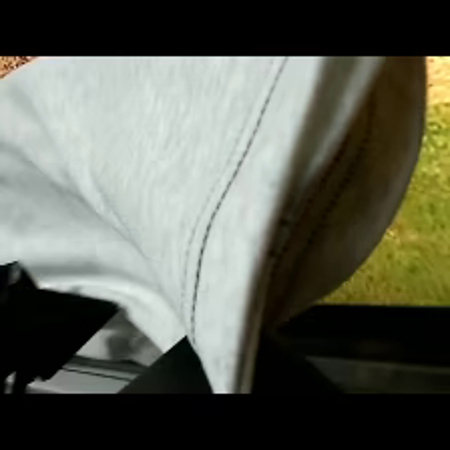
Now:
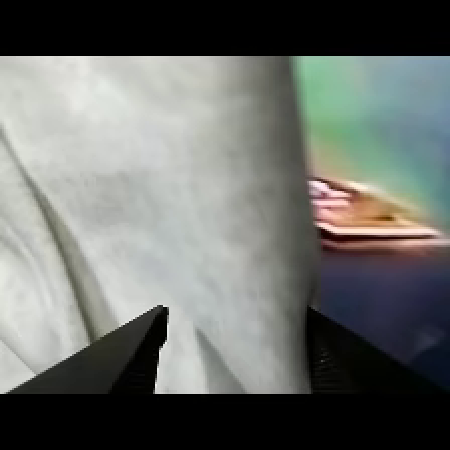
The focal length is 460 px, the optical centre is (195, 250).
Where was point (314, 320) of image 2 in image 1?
on the gripper
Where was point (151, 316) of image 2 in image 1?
on the gripper
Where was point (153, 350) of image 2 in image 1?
on the gripper
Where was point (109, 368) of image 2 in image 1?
on the gripper
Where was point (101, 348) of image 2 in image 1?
on the gripper
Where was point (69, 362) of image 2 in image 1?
on the gripper
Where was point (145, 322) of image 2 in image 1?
on the gripper
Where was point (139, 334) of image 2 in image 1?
on the gripper
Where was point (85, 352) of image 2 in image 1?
on the gripper
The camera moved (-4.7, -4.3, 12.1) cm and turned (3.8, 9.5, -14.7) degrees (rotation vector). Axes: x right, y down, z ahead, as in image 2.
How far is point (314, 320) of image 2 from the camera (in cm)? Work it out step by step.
Same point in image 1: it moves with the camera, so can't triangulate
Depth by eye ≈ 15.2 cm
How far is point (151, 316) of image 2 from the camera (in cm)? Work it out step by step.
Same point in image 1: it moves with the camera, so can't triangulate
Depth by eye ≈ 15.3 cm
